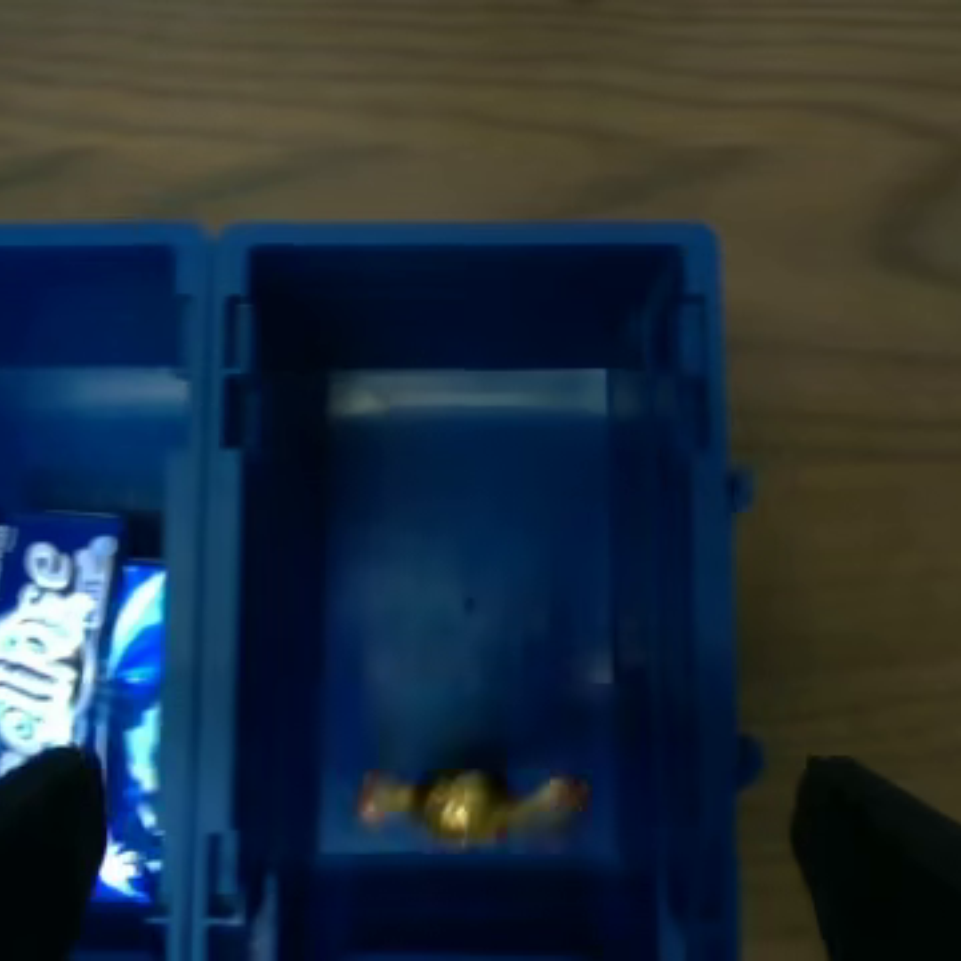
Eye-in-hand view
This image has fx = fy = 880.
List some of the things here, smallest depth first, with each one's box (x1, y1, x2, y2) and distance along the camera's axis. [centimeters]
bright blue package: [93, 561, 166, 902], 21.0 cm
gold wrapped candy: [358, 771, 587, 846], 22.1 cm
blue plastic bin: [182, 227, 737, 961], 24.6 cm

